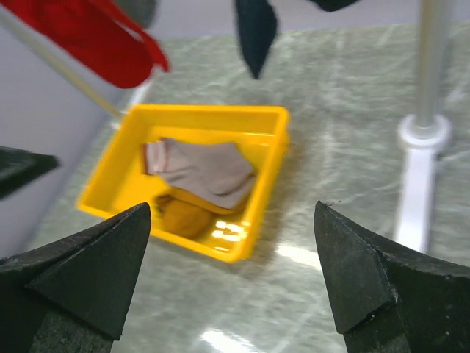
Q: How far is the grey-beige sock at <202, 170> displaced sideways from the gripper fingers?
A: 65 millimeters left
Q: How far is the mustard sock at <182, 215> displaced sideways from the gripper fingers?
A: 92 millimeters left
